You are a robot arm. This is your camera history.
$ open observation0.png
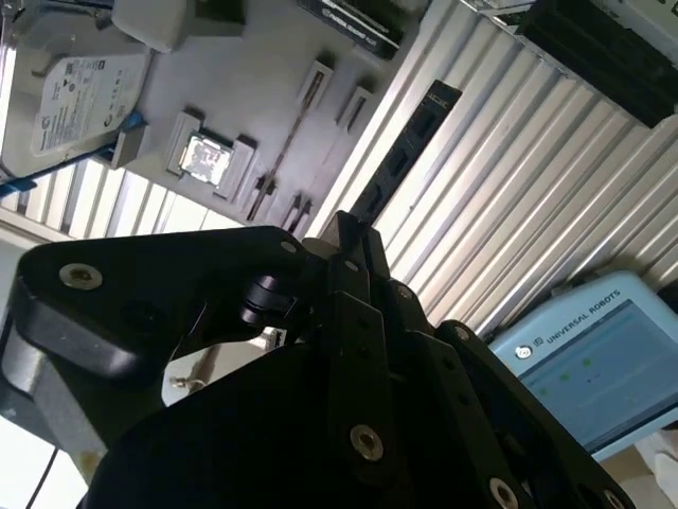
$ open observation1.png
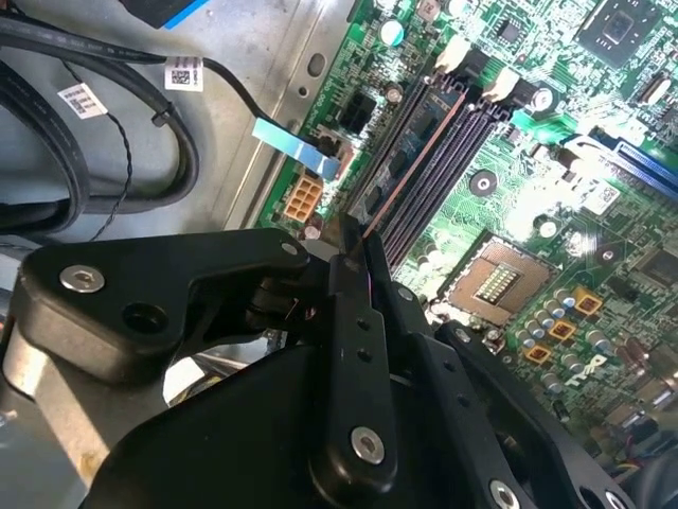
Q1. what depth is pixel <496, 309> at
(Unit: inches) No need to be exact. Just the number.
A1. 8

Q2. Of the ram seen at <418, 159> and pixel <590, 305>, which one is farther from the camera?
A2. pixel <590, 305>

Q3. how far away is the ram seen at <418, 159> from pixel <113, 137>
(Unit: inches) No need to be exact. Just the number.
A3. 5

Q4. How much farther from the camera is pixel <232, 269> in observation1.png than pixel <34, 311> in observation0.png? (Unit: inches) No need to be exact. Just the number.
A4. 1

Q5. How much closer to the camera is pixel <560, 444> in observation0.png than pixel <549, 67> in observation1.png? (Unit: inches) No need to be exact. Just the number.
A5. 3

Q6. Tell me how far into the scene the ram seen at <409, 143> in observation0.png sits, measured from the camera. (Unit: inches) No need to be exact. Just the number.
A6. 5

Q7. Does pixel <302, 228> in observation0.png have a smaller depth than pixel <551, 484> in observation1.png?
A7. No

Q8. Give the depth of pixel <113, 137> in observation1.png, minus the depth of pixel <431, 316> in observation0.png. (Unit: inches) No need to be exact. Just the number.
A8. -10

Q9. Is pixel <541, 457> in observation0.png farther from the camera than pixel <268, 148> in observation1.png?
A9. No

